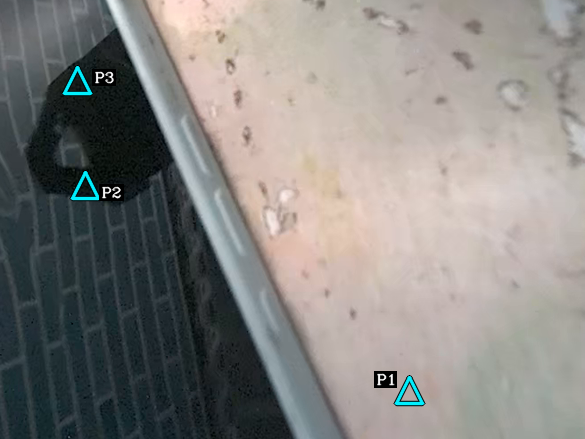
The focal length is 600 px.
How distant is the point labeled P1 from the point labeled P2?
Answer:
0.065 m
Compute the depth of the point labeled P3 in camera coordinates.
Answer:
0.114 m
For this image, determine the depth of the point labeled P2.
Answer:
0.116 m
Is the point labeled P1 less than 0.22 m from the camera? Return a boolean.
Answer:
true
